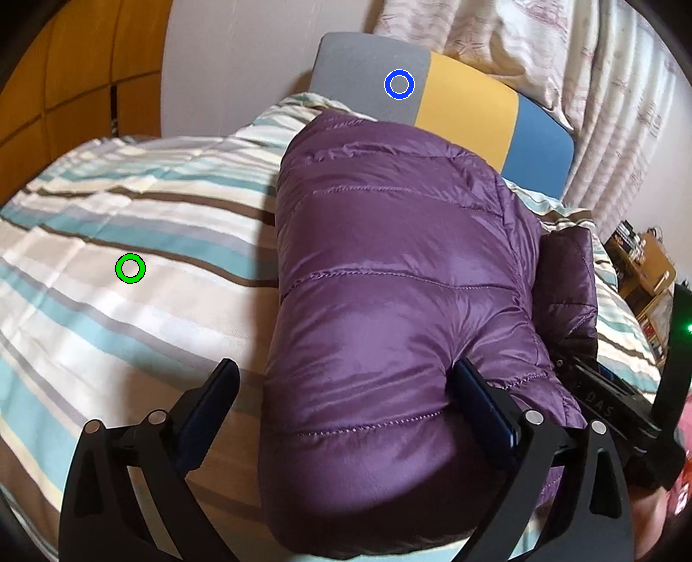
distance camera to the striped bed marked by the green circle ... 16.6 cm
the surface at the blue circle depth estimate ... 69.5 cm
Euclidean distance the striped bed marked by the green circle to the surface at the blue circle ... 92.5 cm
